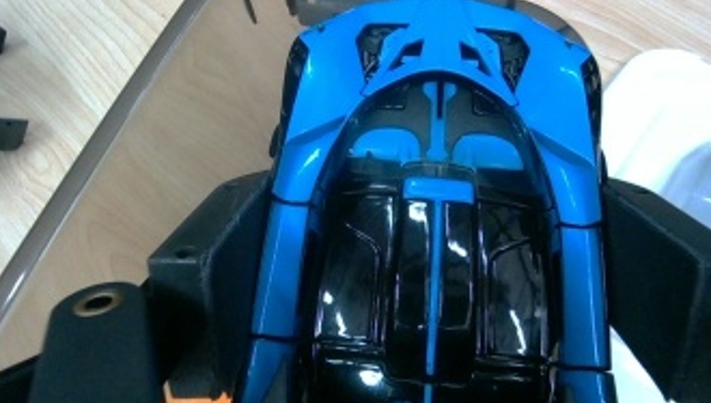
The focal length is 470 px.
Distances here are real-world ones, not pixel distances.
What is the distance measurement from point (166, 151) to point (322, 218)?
256 mm

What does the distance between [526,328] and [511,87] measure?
46 mm

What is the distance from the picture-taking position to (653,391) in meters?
0.231

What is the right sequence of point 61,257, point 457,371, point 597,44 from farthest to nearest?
point 597,44 > point 61,257 > point 457,371

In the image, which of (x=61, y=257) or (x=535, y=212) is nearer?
(x=535, y=212)

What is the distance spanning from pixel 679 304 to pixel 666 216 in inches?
0.62

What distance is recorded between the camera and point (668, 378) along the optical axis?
71mm

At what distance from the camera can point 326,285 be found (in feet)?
0.277

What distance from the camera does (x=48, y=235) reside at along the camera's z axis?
0.293 m

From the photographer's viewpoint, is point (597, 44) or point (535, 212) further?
point (597, 44)

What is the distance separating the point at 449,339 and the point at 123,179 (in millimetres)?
284

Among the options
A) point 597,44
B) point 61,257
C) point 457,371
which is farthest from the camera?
point 597,44

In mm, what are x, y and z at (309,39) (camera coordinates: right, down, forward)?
(-10, -34, 98)

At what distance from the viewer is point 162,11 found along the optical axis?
0.366 meters

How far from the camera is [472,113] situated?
0.091 meters

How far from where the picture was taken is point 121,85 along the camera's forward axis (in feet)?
1.112

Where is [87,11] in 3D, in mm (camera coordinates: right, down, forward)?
(-211, -150, 372)

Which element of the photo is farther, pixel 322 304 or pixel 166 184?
pixel 166 184

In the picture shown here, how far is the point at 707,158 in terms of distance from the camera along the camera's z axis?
238mm

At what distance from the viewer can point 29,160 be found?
1.041ft

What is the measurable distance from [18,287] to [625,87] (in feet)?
1.318

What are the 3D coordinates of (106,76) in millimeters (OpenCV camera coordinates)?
(-180, -91, 343)

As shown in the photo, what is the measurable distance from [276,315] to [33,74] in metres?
0.366
